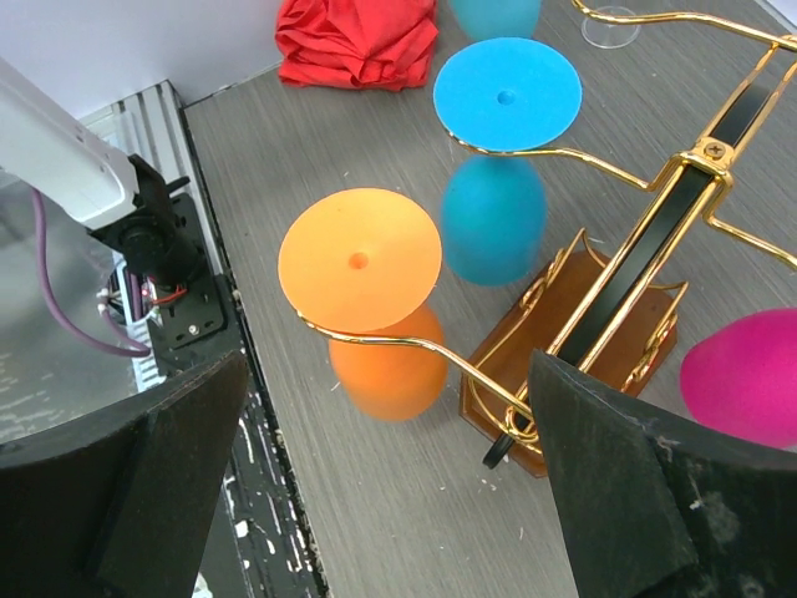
### Straight-line distance, gripper fingertips to the thin blue disc @ (507, 92)? Answer in m. Leave out the unit.
0.179

